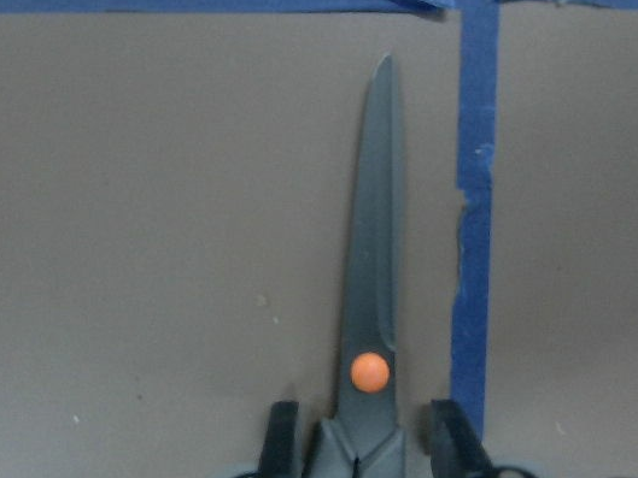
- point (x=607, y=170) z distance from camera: 6.0 inches
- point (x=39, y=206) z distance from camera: 5.8 inches
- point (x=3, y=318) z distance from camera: 5.9 inches
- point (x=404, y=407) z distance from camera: 6.2 inches
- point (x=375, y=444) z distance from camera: 5.8 inches
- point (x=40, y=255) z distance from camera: 5.8 inches
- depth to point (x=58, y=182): 5.8 inches
